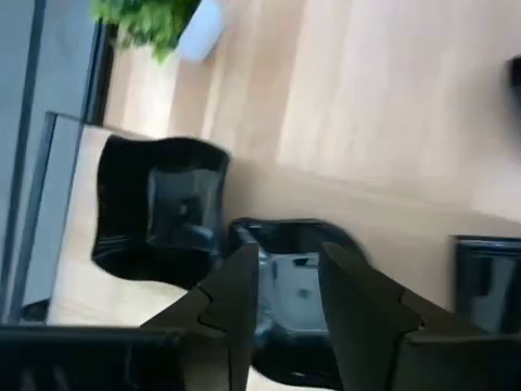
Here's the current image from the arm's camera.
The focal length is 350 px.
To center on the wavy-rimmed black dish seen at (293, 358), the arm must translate right.
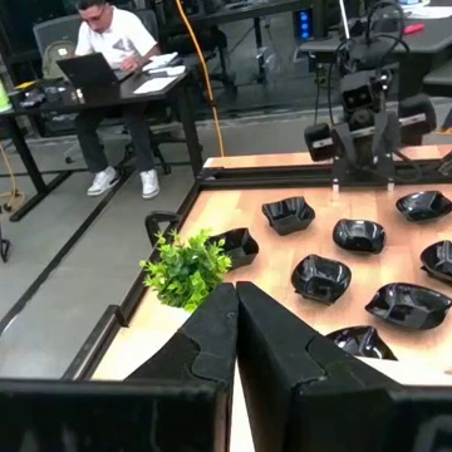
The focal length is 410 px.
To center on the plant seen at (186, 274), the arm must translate left.
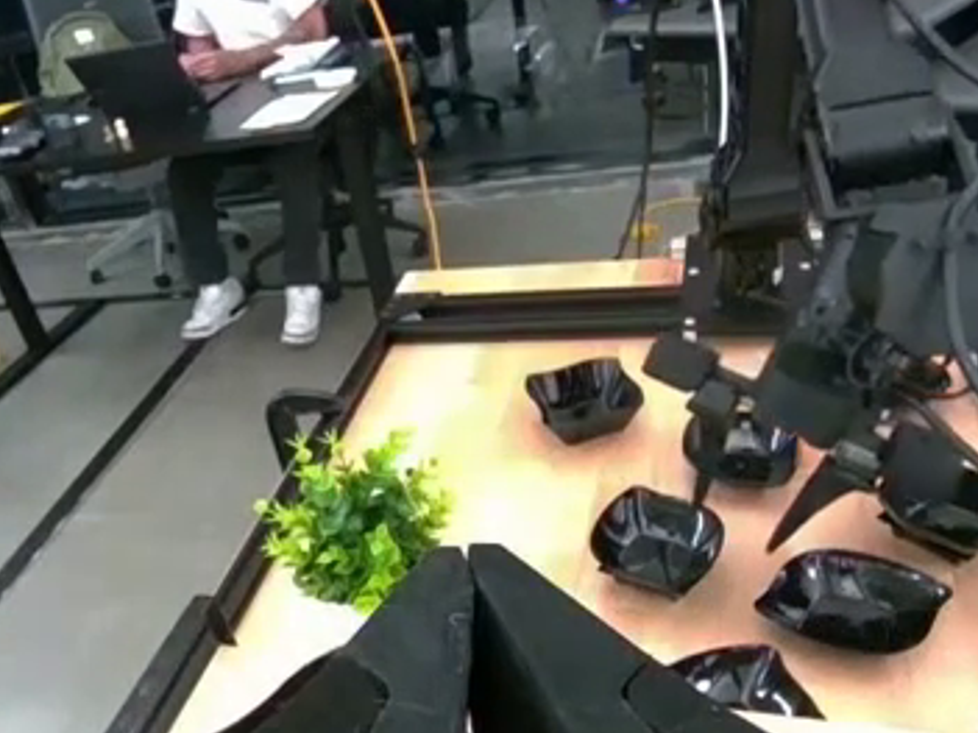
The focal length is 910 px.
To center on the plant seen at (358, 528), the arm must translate left.
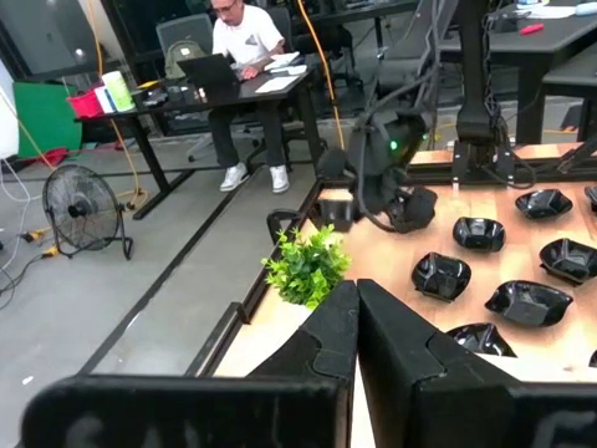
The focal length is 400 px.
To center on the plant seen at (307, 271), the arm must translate left.
